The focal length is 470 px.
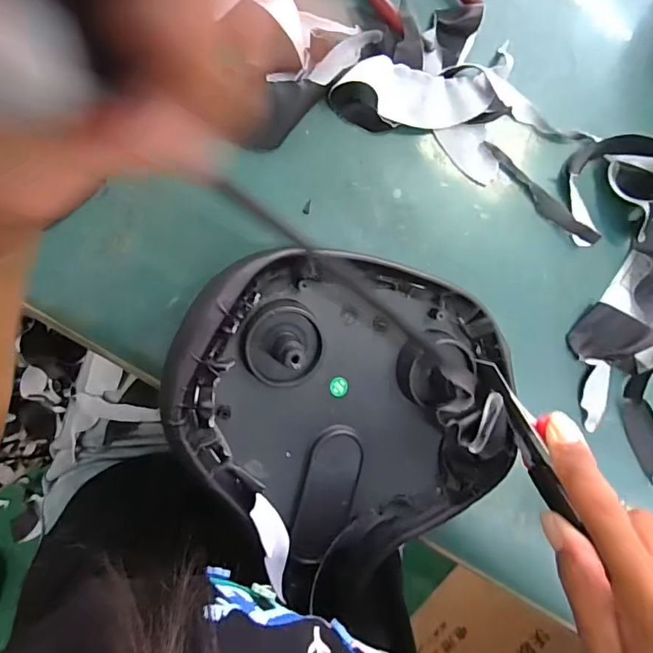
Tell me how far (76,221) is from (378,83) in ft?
0.653

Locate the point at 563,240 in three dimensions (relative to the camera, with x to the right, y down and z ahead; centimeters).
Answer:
(16.4, -6.2, 33.0)

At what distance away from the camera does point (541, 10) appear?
308mm

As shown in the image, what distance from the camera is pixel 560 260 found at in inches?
13.07

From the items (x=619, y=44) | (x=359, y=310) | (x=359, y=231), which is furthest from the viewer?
(x=619, y=44)

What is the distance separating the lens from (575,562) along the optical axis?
232 mm

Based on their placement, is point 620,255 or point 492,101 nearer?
point 492,101

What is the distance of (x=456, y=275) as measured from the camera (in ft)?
1.043

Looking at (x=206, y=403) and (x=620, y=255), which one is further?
(x=620, y=255)

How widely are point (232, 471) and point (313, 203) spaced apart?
0.526 ft

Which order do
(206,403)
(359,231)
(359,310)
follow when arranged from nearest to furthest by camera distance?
(206,403)
(359,310)
(359,231)

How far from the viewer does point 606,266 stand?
34.2 cm

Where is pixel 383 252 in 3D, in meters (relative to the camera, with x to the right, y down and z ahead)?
(0.036, -0.050, 0.302)

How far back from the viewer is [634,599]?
0.662 feet

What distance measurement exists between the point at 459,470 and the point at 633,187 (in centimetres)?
22.9

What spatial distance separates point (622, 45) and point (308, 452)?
0.360 m

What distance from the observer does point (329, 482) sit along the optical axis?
26.5 centimetres

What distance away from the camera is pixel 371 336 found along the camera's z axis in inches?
10.33

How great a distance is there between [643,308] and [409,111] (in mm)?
220

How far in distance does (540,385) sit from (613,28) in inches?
10.40

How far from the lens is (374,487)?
0.273 metres

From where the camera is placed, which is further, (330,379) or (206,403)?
(330,379)

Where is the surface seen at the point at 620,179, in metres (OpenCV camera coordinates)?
(0.200, -0.102, 0.321)
